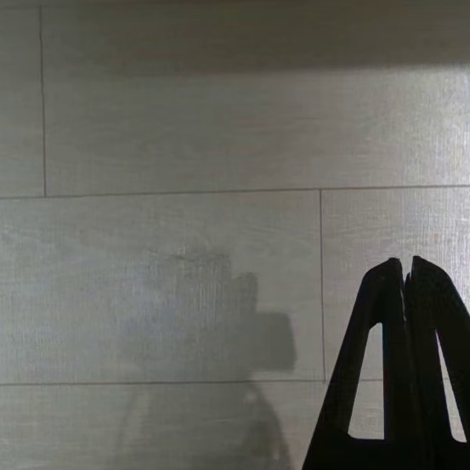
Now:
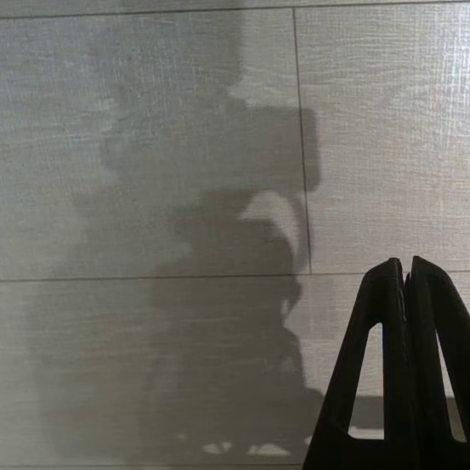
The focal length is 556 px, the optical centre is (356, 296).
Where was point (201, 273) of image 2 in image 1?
[237, 378]
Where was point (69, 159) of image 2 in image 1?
[149, 288]
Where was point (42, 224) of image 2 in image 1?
[118, 337]
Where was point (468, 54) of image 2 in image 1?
[439, 219]
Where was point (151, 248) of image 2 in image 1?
[200, 357]
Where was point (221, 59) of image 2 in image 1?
[268, 221]
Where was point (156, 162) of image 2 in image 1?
[214, 291]
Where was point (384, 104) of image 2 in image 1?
[381, 251]
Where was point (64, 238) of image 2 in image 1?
[133, 348]
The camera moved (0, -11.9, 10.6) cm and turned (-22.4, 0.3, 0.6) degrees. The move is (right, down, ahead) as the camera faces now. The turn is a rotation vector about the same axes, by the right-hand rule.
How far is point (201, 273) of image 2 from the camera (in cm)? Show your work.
Same point in image 1: (237, 378)
Lens distortion: small
With the camera's turn undone = (237, 378) rotated by (22.4, -0.3, -0.6) degrees = (231, 159)
Parallax in y = 159 - 273 = -114 px
Pixels from centre = 159 - 296 = -137 px
Depth = (focal length · move down - pixels from centre · move ahead) / parallax = (556 · (-11.9) - (-137) · 10.6) / (-114) = (-6616.4 - (-1452.2)) / (-114) = -5164.2 / (-114) = 45.3 cm
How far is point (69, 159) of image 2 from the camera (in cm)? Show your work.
Same point in image 1: (149, 288)
Lens distortion: small
With the camera's turn undone = (149, 288) rotated by (22.4, -0.3, -0.6) degrees = (126, 60)
Parallax in y = 60 - 159 = -99 px
Pixels from centre = 60 - 296 = -236 px
Depth = (focal length · move down - pixels from centre · move ahead) / parallax = (556 · (-11.9) - (-236) · 10.6) / (-99) = (-6616.4 - (-2501.6)) / (-99) = -4114.8 / (-99) = 41.6 cm
